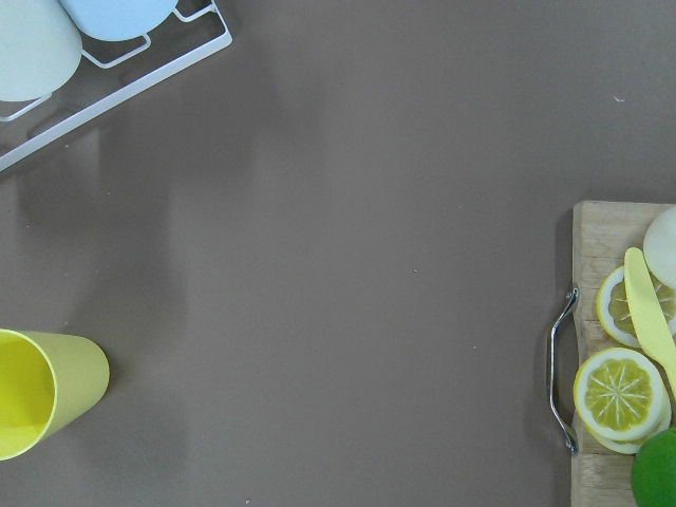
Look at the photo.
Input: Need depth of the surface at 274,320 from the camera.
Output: The camera is 36.5 centimeters from the surface at 274,320.
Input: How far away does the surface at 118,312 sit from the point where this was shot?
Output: The surface at 118,312 sits about 37.2 centimeters away.
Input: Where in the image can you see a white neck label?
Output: I can't see the white neck label here.
